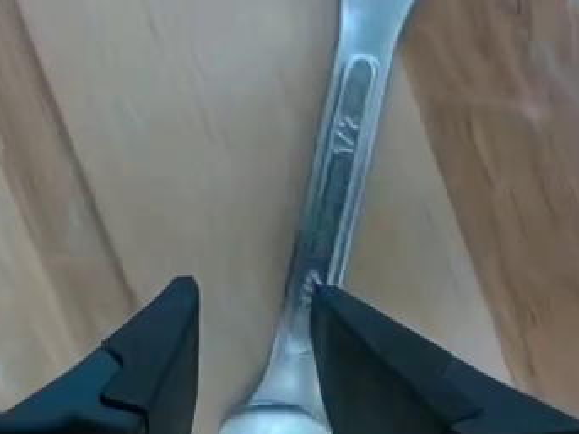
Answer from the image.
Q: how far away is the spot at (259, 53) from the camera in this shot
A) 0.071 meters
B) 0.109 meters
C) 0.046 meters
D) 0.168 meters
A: B) 0.109 meters
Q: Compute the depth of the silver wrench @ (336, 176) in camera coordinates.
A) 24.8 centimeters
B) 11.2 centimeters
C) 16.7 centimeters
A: B) 11.2 centimeters
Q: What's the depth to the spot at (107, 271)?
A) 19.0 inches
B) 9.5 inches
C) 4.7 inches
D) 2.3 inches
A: C) 4.7 inches
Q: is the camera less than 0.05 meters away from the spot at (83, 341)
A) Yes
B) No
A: B) No
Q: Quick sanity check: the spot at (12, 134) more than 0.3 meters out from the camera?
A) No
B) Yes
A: A) No
